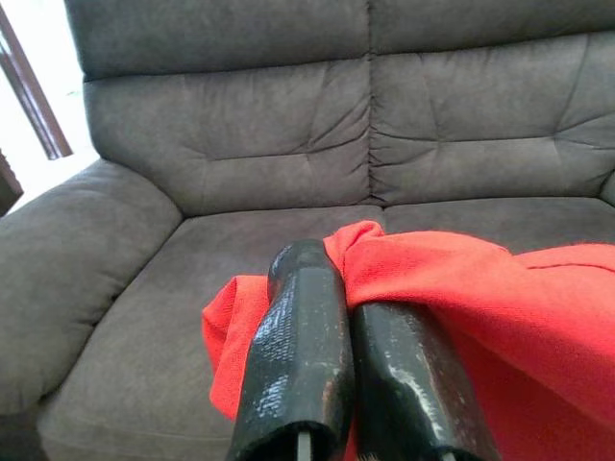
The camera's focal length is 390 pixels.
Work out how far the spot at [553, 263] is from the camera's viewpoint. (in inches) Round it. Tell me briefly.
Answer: The distance from the camera to the spot at [553, 263] is 3 in.
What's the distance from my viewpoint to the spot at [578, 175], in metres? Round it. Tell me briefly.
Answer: The distance from the camera to the spot at [578, 175] is 0.82 m.
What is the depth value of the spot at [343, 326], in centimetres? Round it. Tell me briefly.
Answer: The spot at [343, 326] is at a depth of 6 cm.
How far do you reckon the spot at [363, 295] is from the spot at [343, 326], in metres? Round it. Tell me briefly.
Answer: The distance separating the spot at [363, 295] and the spot at [343, 326] is roughly 0.01 m.
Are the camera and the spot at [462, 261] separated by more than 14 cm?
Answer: No
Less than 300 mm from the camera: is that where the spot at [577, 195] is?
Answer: No
